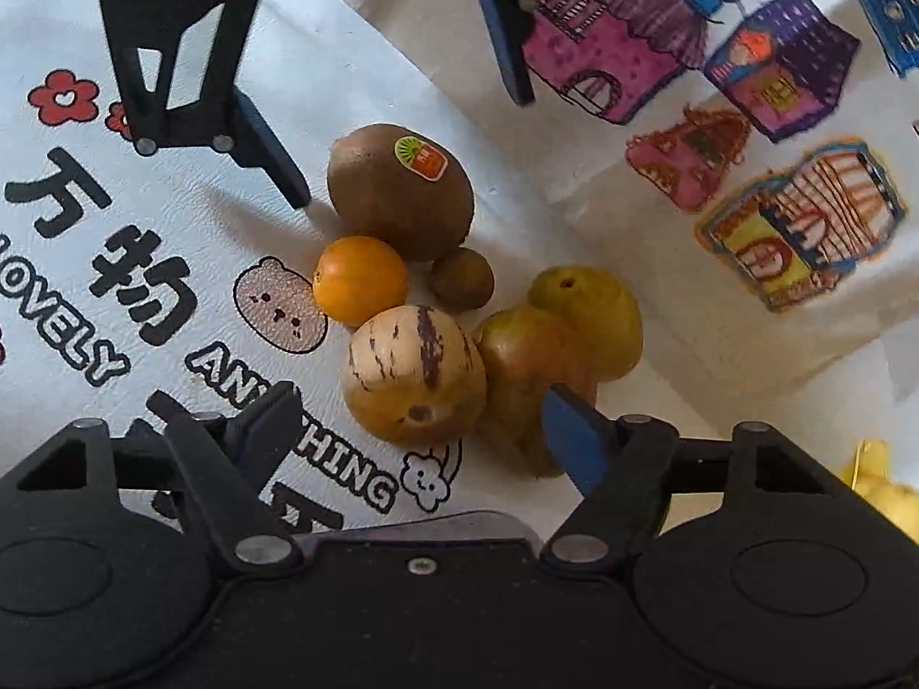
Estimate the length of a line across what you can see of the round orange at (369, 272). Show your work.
True span ~ 3.4 cm
Opposite edges: (315, 299), (400, 257)
Apparent span = sqrt((400 - 315)**2 + (299 - 257)**2) = 95 px
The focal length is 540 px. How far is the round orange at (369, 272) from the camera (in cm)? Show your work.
Depth = focal length * true span / apparent span = 540 * 3.4 / 95 = 19.3 cm
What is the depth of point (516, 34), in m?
0.178
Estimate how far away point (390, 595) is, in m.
0.049
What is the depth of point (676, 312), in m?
0.277
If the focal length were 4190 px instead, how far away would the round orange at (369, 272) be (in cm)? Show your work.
Depth = focal length * true span / apparent span = 4190 * 3.4 / 95 = 150.0 cm
